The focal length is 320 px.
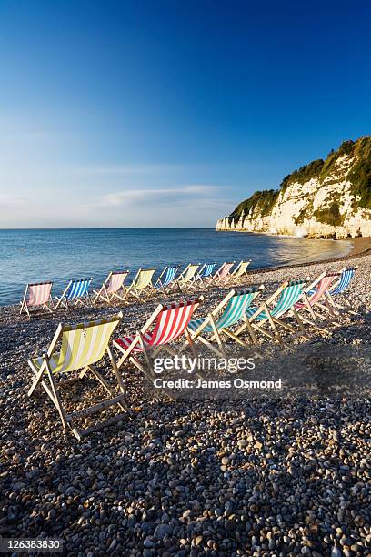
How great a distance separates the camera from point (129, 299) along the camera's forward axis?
13.3 m

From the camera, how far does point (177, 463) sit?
310 centimetres

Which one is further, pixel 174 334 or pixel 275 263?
pixel 275 263

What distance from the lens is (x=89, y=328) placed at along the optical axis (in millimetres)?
3746

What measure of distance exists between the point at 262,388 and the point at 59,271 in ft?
88.1

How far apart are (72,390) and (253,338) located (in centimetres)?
310

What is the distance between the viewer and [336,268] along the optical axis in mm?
19719

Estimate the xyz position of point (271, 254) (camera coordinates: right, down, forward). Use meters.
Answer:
(9.94, -2.79, 36.75)

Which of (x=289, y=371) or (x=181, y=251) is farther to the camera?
(x=181, y=251)

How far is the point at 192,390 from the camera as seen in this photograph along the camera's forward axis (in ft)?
14.8

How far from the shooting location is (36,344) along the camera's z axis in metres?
6.97

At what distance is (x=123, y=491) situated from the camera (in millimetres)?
2787

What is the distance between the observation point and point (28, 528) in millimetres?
2490

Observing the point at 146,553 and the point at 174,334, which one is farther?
the point at 174,334

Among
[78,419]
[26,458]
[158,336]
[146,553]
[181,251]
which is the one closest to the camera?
[146,553]

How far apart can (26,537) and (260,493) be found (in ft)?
6.15

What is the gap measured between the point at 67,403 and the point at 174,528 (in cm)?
238

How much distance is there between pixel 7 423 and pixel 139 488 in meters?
2.04

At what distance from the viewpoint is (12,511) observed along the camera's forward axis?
2.63 metres

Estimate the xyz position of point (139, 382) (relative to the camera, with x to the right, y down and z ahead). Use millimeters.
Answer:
(-689, 1562, 4770)

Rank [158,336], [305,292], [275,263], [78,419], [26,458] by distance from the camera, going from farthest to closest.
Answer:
[275,263] > [305,292] > [158,336] > [78,419] > [26,458]

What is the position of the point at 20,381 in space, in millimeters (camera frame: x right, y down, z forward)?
(-2562, 1602, 4934)

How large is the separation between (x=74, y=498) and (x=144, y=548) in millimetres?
792
